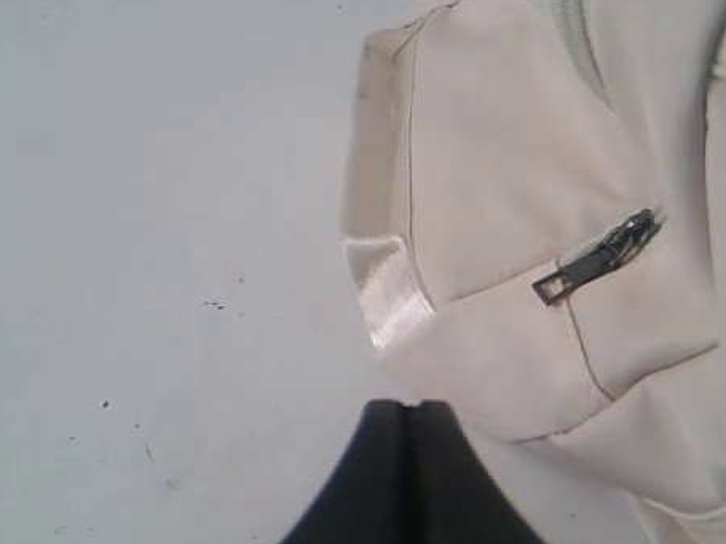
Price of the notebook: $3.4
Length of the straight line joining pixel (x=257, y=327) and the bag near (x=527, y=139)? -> about 12.8 cm
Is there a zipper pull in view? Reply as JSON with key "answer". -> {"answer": "yes"}
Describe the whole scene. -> A beige fabric item, which looks like a bag, lies on a pale, slightly marked surface at the right side of the view. It has stitched seams, a shiny strip along its edge and a dark zipper pull. The dark tips of a gripper show at the bottom.
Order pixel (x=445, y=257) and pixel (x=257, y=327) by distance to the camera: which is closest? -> pixel (x=445, y=257)
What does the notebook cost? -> The notebook costs $3.4.
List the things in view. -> Beige fabric item with zipper, pale surface, dark gripper
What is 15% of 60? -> It is 9
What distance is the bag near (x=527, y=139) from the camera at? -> about 27.5 cm
